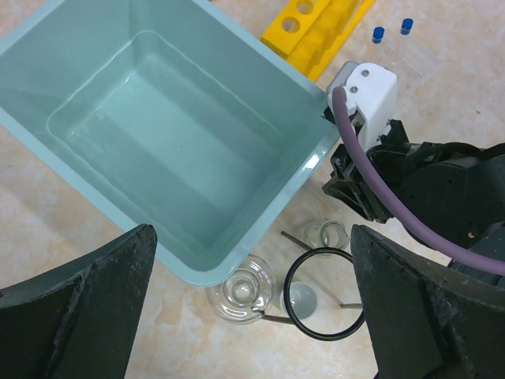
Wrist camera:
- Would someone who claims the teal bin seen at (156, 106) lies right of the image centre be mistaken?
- Yes
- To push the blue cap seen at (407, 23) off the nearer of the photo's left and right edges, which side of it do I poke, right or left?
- Left
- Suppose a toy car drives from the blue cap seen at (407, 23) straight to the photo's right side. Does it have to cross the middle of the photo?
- No
